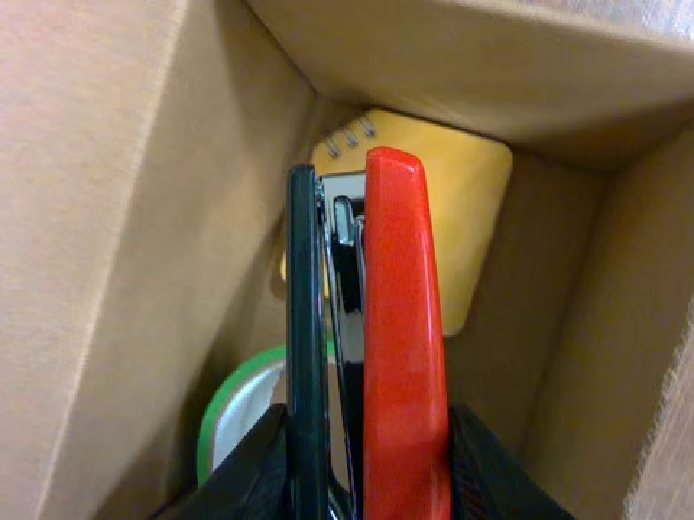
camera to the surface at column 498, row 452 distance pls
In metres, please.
About 0.070 m
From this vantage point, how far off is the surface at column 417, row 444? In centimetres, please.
About 7.6 cm
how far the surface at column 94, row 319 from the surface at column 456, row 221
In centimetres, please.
About 12.8 cm
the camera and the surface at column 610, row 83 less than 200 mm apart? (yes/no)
Yes
